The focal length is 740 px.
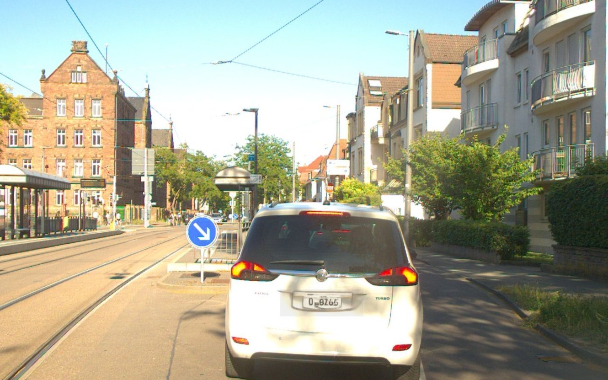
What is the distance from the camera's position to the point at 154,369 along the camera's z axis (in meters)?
7.25

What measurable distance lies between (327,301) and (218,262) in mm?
11984

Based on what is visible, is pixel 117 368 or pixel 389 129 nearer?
pixel 117 368

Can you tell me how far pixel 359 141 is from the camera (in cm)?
7035

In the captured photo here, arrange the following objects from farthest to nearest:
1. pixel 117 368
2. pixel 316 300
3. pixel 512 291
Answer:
pixel 512 291 > pixel 117 368 > pixel 316 300

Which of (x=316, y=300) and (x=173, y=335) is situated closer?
(x=316, y=300)

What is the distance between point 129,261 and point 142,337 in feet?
49.2

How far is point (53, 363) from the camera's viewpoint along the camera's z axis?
7.50 metres

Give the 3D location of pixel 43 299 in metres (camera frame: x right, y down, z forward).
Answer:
(-4.63, 1.86, 12.97)

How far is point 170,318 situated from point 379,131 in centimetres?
5432

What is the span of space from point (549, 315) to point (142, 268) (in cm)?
1278

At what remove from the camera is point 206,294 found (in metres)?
14.5

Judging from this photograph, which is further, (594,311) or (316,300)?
(594,311)

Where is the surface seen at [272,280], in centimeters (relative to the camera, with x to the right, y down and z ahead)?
(-27, 73, 625)

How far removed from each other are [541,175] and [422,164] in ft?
19.4

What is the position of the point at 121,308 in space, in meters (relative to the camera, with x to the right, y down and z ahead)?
(-2.94, 1.82, 11.81)

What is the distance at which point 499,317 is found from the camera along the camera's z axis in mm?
11878

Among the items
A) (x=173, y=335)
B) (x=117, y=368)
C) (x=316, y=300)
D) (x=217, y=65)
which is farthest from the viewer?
(x=217, y=65)

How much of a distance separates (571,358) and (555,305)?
2261mm

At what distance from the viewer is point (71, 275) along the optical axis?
18.3m

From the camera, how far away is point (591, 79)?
26.1m

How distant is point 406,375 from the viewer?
21.7 ft

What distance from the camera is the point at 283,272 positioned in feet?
20.5
